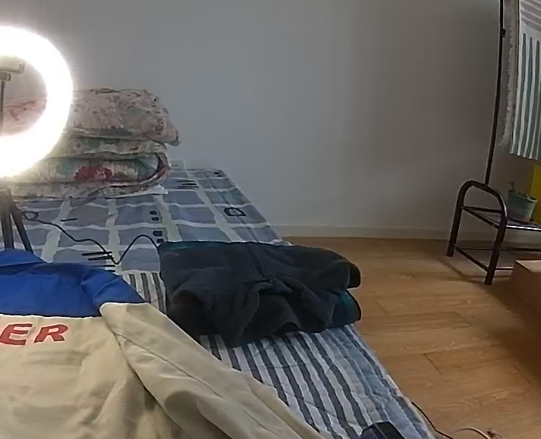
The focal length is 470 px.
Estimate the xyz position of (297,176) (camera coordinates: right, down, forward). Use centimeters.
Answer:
(12.5, -19.7, 213.0)

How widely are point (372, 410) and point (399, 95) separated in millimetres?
1856

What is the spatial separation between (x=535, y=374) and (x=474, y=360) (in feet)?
0.79

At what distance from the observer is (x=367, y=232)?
2.32m

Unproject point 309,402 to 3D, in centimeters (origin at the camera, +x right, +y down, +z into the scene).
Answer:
(5.5, 22.2, 54.5)

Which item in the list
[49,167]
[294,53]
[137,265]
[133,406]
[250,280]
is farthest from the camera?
[294,53]

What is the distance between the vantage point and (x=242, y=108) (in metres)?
1.97

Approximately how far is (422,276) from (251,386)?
157.0 cm

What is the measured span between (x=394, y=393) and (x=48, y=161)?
3.647 ft

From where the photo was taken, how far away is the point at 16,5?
1584mm

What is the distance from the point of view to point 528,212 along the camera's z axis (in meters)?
2.01

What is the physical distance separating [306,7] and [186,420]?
188.5 cm

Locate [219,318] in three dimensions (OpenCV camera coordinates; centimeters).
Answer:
(-7.3, 14.3, 66.6)

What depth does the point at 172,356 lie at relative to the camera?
539 millimetres

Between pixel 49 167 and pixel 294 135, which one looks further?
pixel 294 135

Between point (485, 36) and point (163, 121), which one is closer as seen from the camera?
point (163, 121)

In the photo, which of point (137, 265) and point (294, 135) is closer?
point (137, 265)

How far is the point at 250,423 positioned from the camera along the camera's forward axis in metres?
0.45

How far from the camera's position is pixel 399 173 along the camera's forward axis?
225.2 cm

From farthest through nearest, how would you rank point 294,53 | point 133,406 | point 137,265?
point 294,53, point 137,265, point 133,406

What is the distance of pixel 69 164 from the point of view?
1.26 m

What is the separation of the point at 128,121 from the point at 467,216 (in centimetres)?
174.3

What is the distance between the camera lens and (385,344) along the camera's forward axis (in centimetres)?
137.8
